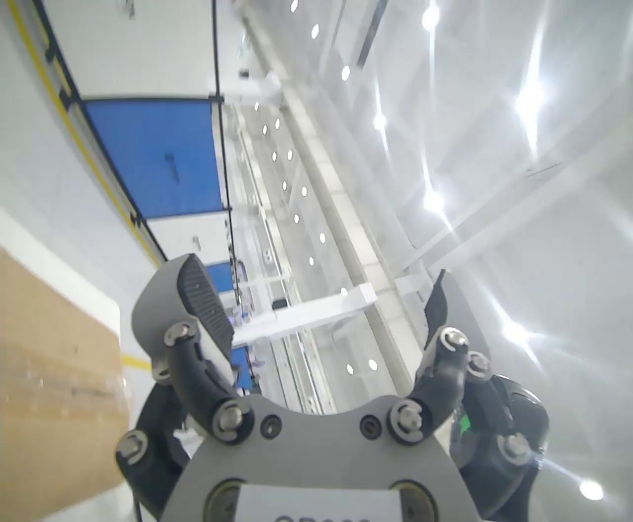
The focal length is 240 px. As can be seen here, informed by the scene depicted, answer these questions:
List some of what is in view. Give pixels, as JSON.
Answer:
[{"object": "box", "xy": [49, 370]}]

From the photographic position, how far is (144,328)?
7.8 centimetres

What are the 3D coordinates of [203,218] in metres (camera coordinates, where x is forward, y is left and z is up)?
(3.096, 1.577, 0.562)

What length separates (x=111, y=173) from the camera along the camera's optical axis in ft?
7.385

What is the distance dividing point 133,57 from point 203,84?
1.587 feet

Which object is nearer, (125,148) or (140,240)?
(125,148)

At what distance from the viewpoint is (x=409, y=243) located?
5115 millimetres

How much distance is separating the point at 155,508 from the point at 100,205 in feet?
9.176

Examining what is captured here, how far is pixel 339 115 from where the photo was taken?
5.850 meters

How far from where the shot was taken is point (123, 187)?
236.0 cm

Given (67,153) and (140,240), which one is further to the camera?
(140,240)

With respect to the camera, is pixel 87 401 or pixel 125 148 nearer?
pixel 87 401

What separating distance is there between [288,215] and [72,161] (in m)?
5.748

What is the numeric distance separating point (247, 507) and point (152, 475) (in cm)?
3.4

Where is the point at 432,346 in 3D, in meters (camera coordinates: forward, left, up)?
(0.084, -0.039, -0.031)

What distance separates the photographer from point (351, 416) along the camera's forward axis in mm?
62

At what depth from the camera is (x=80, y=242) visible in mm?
1626

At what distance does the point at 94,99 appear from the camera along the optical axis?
65.46 inches
